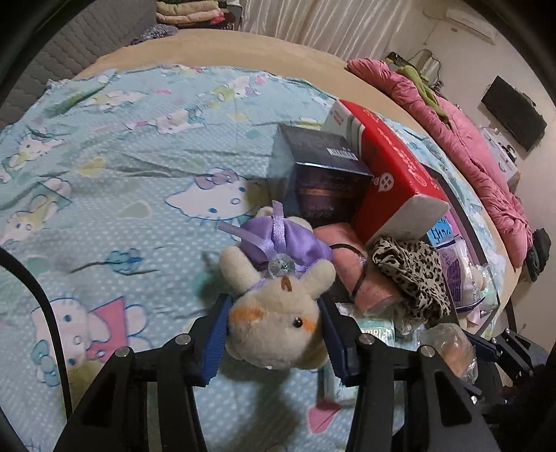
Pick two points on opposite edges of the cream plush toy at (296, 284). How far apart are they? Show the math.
Actual span ≈ 5.4 cm
Edges: (232, 286), (332, 283)
Span in the image = √((332 − 232)² + (286 − 283)²) = 100 px
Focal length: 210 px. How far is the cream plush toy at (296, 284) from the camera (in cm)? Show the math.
Depth = focal length × actual span / span in the image = 210 × 5.4 / 100 = 11.3 cm
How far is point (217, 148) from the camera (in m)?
0.217
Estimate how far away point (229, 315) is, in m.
0.100
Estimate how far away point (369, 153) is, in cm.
17.2
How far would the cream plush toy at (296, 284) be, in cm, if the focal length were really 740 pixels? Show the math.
Depth = focal length × actual span / span in the image = 740 × 5.4 / 100 = 40.0 cm
